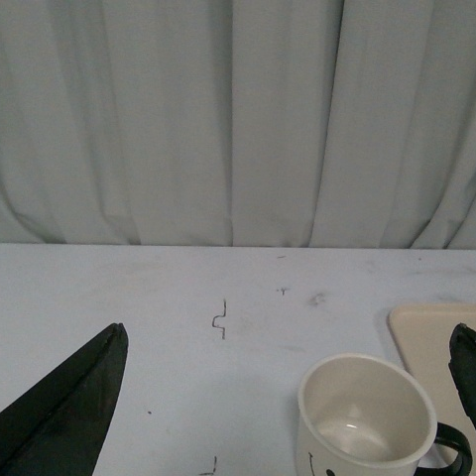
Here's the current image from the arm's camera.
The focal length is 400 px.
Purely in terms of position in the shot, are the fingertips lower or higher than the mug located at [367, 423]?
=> In the shot, the fingertips appear higher than the mug located at [367, 423].
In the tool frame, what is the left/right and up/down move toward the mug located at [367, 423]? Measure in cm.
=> The gripper should go 10.0 centimeters to the right and 24.4 centimeters down.
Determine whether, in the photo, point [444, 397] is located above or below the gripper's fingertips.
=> Point [444, 397] appears below the gripper's fingertips in the photo.
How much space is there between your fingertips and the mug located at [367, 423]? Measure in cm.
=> That's about 30.1 centimeters.
